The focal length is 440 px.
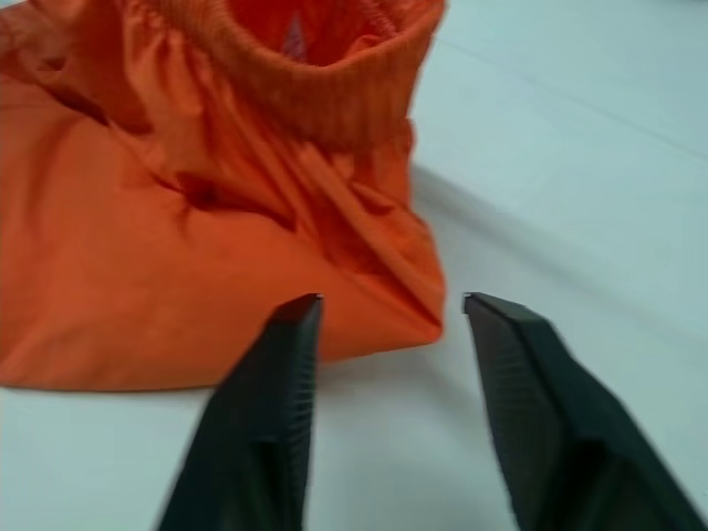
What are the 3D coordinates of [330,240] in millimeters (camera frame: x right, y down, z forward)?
(-6, -9, 150)

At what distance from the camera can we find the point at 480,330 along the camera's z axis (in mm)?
95

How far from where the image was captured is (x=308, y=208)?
150 millimetres

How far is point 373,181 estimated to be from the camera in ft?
0.487

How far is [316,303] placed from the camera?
94mm

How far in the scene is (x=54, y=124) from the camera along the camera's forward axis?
7.85 inches

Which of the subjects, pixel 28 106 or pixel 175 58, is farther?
pixel 28 106

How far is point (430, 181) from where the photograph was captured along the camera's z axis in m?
0.220

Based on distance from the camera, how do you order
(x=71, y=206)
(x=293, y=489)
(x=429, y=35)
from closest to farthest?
1. (x=293, y=489)
2. (x=429, y=35)
3. (x=71, y=206)

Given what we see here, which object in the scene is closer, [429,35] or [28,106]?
[429,35]

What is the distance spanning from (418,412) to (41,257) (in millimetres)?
152

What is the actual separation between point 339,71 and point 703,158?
0.262 meters

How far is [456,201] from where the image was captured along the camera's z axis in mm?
213

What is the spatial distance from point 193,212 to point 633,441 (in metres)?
0.148

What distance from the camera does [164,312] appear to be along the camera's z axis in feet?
0.484

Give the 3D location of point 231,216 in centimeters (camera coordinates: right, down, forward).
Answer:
(-4.2, -1.8, 15.9)

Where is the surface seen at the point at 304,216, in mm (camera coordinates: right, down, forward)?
(-15, -17, 150)

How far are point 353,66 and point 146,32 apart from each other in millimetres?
76

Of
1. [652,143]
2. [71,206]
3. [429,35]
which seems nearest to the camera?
[429,35]

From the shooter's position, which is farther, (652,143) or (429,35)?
(652,143)

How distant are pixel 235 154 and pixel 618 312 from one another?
17.0cm

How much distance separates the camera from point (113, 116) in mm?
190

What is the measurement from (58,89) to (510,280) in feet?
0.730
